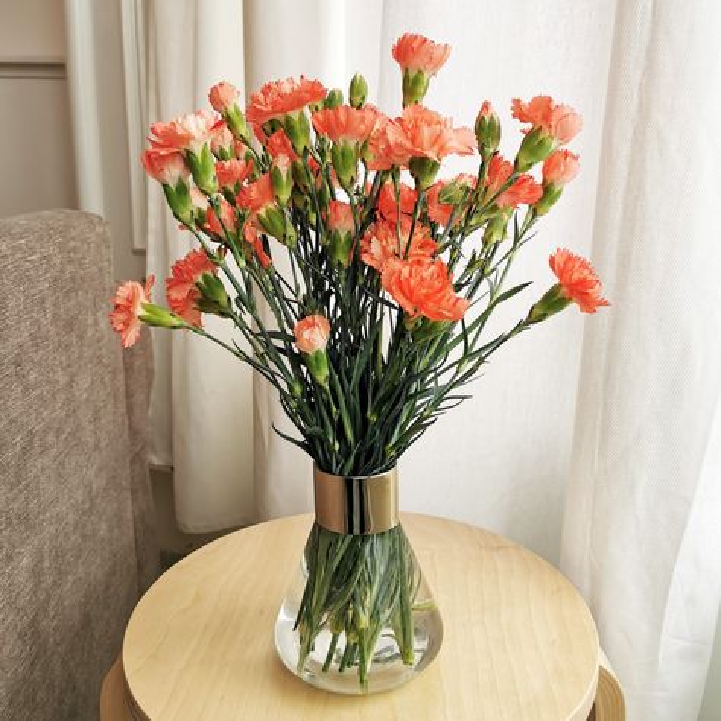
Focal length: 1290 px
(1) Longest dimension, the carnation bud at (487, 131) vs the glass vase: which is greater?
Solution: The glass vase.
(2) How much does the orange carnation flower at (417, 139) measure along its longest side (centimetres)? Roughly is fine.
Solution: Around 7 centimeters.
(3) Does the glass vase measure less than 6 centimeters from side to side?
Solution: No.
